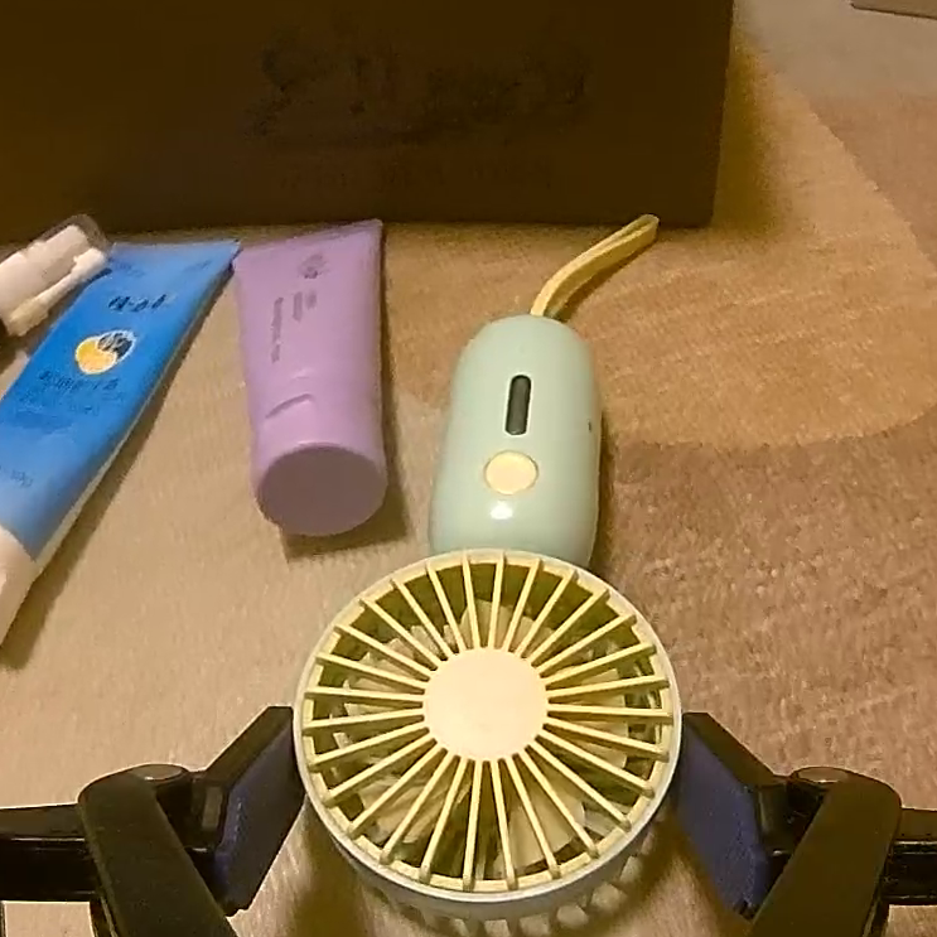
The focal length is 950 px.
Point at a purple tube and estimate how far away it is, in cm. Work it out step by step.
Position in the image: (304, 290)
Edge pixels: (245, 380), (380, 377)
Apparent size = sqrt((380 - 245)^2 + (380 - 377)^2) = 135 px
Physical size ≈ 3.1 cm
Distance from the camera = focal length * physical size / apparent size = 950 * 3.1 / 135 = 21.8 cm
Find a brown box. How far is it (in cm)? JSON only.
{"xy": [487, 17], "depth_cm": 21.0}
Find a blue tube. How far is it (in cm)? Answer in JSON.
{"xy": [46, 444], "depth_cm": 21.0}
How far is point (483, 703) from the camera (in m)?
0.131
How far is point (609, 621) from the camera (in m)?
0.136
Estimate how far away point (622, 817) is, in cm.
12.0
